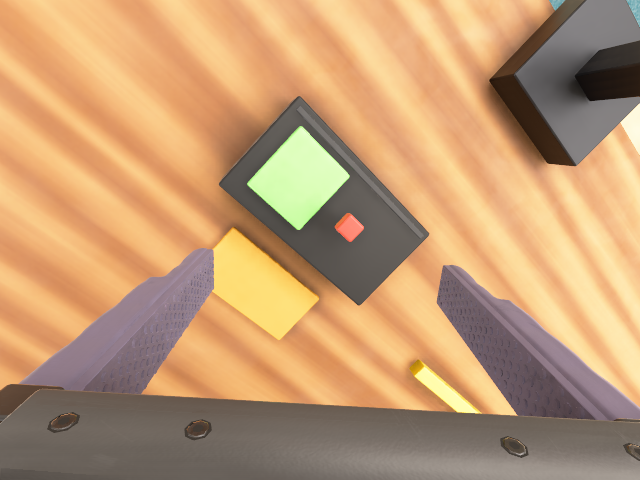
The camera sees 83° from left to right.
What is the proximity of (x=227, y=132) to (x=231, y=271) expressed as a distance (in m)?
0.122

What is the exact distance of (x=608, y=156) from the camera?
379 mm

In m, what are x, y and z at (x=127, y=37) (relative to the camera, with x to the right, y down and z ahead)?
(-0.145, -0.152, 0.272)

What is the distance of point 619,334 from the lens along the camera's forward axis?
0.454m

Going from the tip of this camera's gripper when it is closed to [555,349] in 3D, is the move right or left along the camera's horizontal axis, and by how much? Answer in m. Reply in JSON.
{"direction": "right", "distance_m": 0.076}

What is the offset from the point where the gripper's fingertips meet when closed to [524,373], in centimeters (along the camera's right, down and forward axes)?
(6.5, 2.5, -8.4)

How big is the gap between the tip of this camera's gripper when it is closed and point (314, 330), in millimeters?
180

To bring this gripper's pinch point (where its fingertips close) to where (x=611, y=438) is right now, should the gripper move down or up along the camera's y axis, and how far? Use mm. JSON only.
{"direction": "down", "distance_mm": 18}

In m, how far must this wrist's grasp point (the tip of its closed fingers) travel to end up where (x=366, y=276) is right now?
0.115

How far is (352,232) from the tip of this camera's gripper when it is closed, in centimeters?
7.0

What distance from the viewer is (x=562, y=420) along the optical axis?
7.5 centimetres

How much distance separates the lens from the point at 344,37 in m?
0.300

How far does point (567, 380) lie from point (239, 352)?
30.6 cm

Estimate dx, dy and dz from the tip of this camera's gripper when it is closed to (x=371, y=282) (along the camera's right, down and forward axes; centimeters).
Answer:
(4.1, 1.6, 11.1)

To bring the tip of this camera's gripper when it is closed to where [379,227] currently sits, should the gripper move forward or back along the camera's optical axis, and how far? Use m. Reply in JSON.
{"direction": "forward", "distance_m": 0.098}

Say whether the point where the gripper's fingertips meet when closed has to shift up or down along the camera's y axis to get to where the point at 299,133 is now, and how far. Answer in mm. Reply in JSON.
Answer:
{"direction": "up", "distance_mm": 100}

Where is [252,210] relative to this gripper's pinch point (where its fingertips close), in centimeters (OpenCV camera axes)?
(-5.7, -4.4, 7.4)

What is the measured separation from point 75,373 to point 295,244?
20.9cm

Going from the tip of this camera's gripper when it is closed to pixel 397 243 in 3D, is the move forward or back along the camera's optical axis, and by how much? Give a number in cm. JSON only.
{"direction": "forward", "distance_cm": 10.5}

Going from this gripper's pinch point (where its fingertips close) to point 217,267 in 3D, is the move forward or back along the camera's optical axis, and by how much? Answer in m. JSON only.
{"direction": "forward", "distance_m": 0.121}
